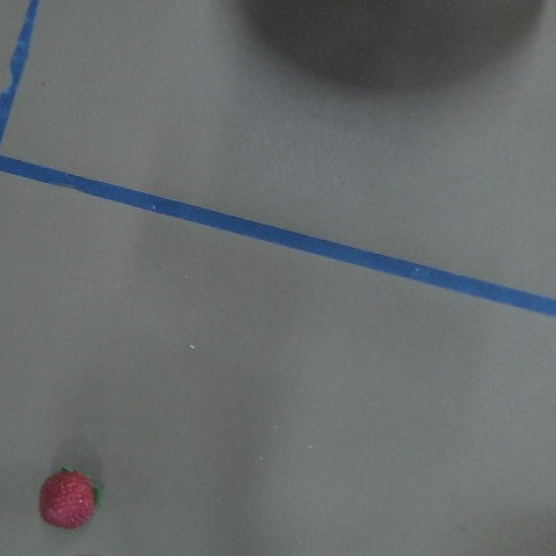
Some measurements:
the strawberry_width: 33 millimetres
